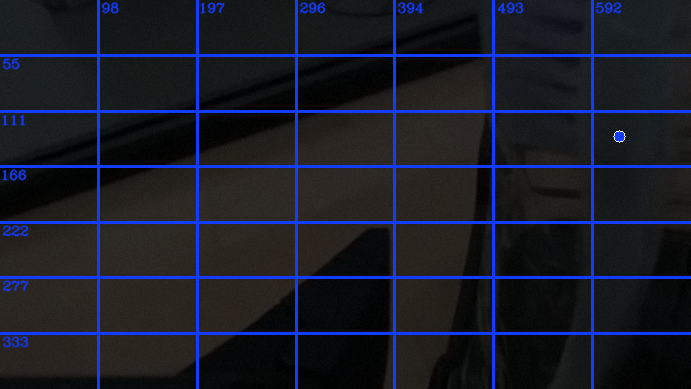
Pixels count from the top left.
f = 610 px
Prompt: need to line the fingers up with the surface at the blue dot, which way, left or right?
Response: right

